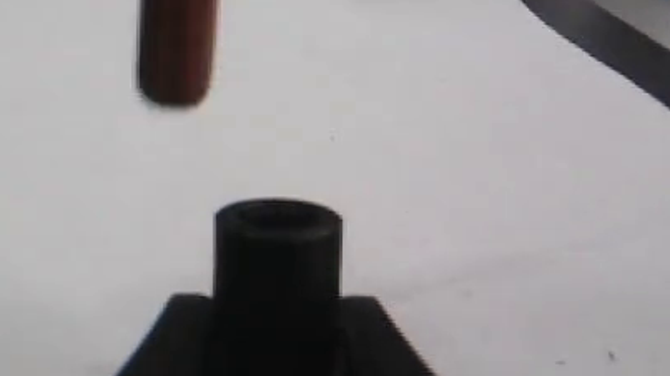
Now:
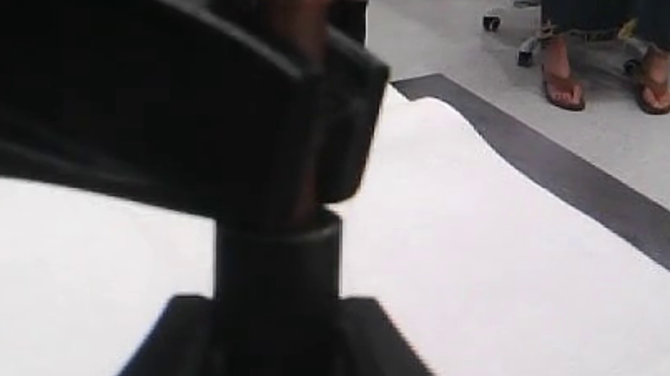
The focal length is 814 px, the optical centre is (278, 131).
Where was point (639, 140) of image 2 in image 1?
[660, 23]
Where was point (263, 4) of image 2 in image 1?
moved
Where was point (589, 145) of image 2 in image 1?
hidden
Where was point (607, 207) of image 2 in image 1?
[640, 65]
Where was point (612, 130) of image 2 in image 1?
[633, 11]
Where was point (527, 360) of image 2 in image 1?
[546, 210]
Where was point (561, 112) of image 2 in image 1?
out of view
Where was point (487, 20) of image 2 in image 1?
out of view
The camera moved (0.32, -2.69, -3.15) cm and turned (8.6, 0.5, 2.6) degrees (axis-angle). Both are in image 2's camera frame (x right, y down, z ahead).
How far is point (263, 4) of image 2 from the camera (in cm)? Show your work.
Same point in image 1: it moved, so can't triangulate
Depth ~ 10.6 cm
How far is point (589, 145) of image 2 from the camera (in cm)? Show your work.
Same point in image 1: hidden, so can't triangulate
Depth ~ 227.1 cm
